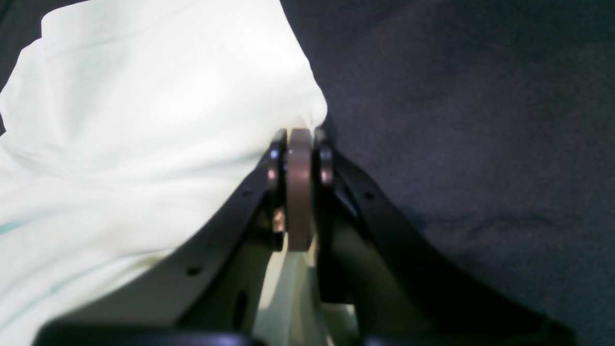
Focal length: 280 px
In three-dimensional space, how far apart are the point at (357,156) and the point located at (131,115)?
About 12.1cm
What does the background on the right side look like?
Dark, plain fabric-like surface
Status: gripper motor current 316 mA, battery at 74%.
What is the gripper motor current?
316 mA
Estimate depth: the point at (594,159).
About 13.1cm
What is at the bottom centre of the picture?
It is a blurry, dark gripper with ridged fingers.
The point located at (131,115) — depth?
About 14.8cm
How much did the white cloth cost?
Can't tell from the photo
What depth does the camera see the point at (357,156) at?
About 14.6cm
